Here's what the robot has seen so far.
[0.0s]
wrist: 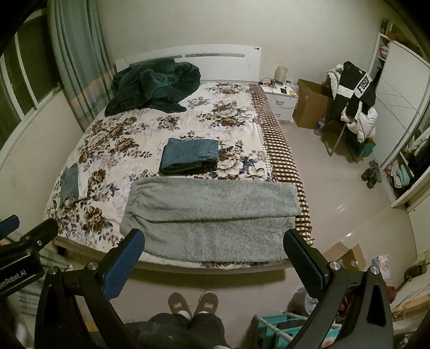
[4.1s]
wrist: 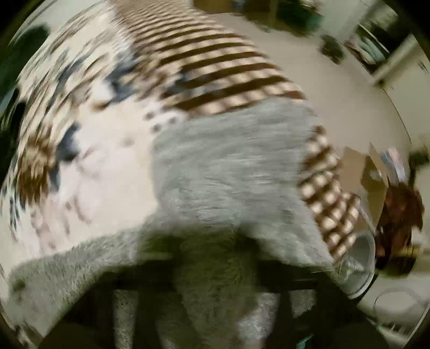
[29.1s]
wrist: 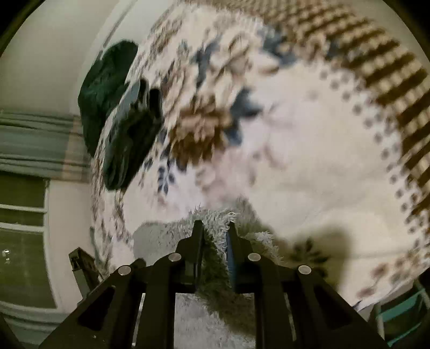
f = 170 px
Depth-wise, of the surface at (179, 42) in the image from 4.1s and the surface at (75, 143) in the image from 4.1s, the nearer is the surface at (75, 143) in the image from 4.1s.
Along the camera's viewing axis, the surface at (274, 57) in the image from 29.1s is 9 in out.
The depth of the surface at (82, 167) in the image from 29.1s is 66 in.
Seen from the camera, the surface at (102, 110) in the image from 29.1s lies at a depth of 46 in.
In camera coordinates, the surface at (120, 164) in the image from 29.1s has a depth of 19 in.
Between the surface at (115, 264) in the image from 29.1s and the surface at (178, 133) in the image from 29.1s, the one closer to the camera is the surface at (178, 133) in the image from 29.1s.
